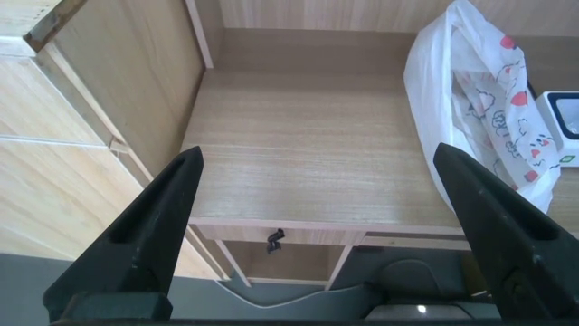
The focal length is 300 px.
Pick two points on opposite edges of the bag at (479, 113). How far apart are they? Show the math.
Physical span ≈ 16.8 cm
Opposite edges: (419, 134), (529, 96)
Span in the image = √((529 - 419)² + (134 - 96)²) = 116 px
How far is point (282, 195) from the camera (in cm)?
45.8
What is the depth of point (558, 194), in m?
0.464
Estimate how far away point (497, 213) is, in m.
0.090
